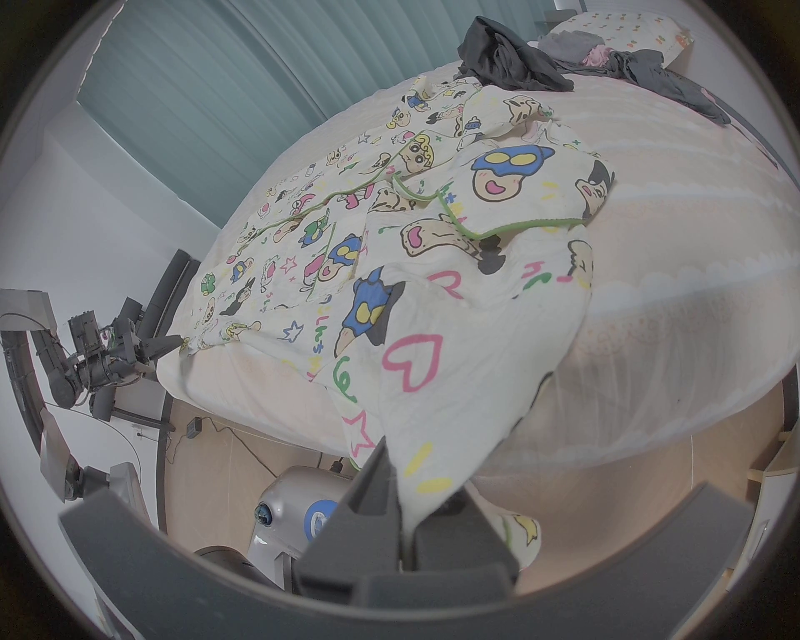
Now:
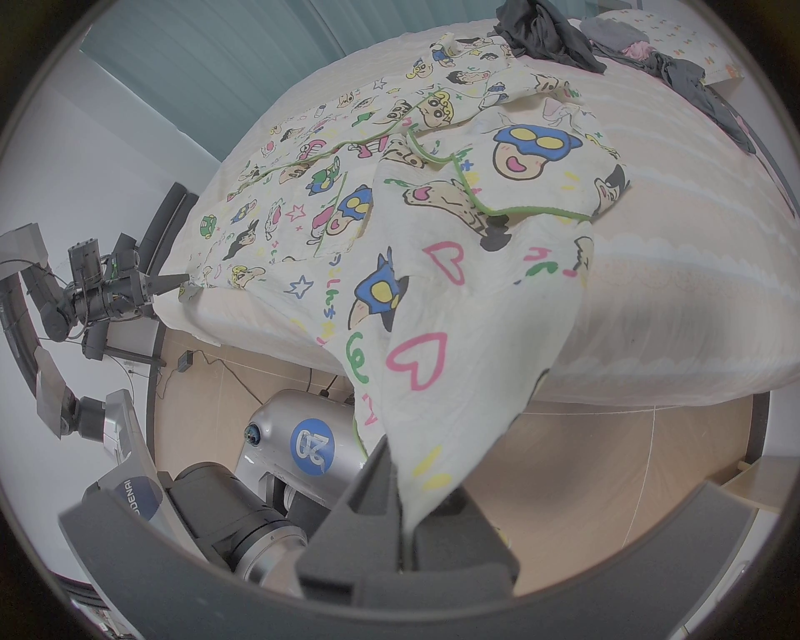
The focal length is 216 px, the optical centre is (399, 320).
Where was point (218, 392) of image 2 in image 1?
[228, 461]
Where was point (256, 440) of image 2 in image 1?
[268, 521]
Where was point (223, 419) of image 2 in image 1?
[234, 489]
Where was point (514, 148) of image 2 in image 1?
moved
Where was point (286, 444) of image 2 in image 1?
[300, 524]
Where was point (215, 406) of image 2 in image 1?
[225, 475]
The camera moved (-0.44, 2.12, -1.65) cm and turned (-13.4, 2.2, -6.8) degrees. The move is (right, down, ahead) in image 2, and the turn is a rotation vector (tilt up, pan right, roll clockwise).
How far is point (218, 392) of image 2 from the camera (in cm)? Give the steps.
In image 1: (228, 461)
Lens distortion: too large to triangulate
Estimated depth ~ 77.2 cm
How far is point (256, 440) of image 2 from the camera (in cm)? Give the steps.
In image 1: (268, 521)
Lens distortion: too large to triangulate
Estimated depth ~ 30.0 cm
